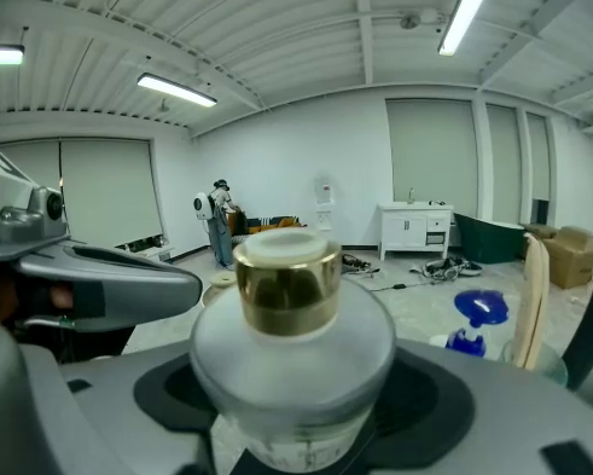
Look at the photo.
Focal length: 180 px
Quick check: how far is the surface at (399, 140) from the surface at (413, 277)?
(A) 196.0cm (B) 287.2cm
(A) 196.0cm
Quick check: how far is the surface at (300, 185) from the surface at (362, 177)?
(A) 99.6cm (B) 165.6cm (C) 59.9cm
(A) 99.6cm
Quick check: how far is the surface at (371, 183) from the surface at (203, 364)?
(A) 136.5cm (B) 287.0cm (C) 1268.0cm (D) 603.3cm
(B) 287.0cm
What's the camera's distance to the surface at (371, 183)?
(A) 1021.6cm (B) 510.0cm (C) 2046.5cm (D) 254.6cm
(D) 254.6cm
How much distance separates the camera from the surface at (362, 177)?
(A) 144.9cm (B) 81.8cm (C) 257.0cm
(C) 257.0cm
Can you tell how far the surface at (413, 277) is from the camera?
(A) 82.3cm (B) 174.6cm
(B) 174.6cm
